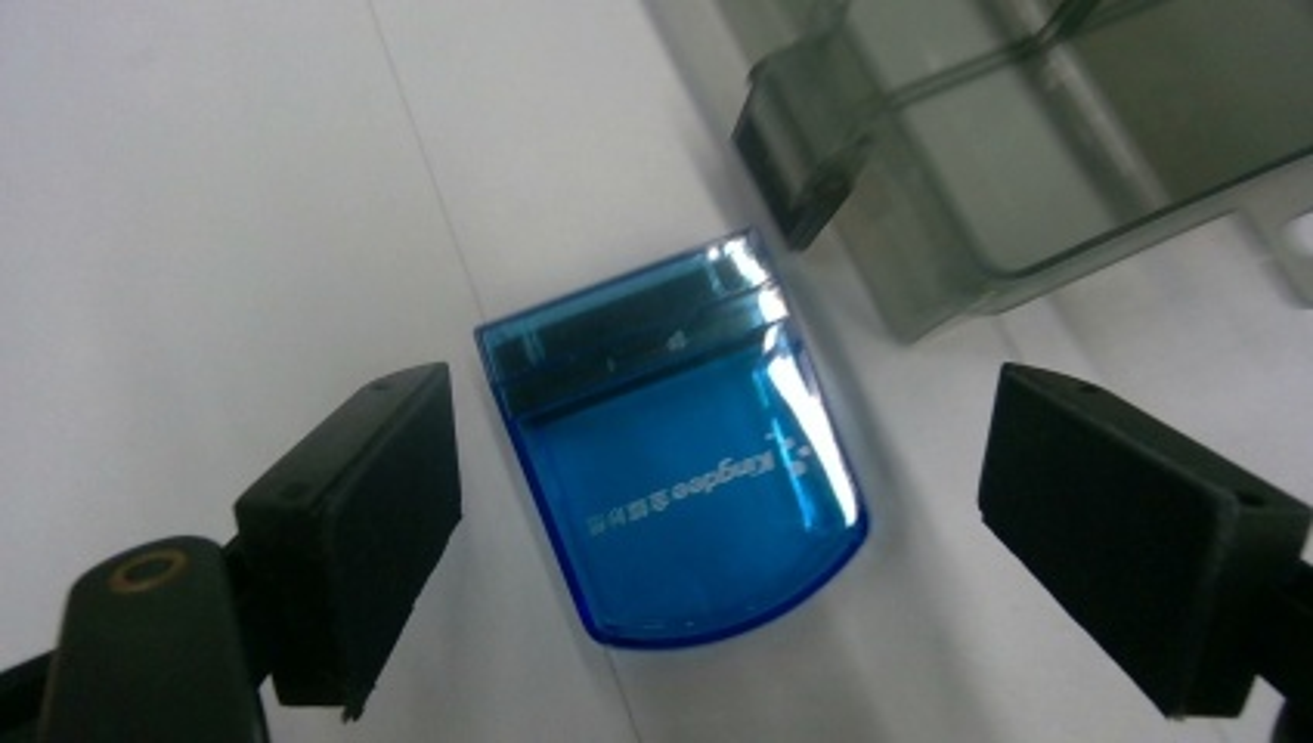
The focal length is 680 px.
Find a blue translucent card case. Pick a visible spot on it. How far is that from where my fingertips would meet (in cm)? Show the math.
Where the fingertips would meet: pixel (708, 410), depth ≈ 11.2 cm
Blue translucent card case: pixel (673, 456), depth ≈ 10.6 cm
Ahead = object depth − fingertip depth = 10.6 − 11.2 = -0.6 cm
Right of the fingertips ≈ -0.6 cm
Down from the fingertips ≈ 0.7 cm
Straight-line distance = √(ahead² + right² + down²) = √((-0.6)² + (-0.6)² + 0.7²) = 1.1 cm
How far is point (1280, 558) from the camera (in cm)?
6.1
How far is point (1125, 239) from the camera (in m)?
0.093
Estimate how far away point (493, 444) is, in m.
0.128
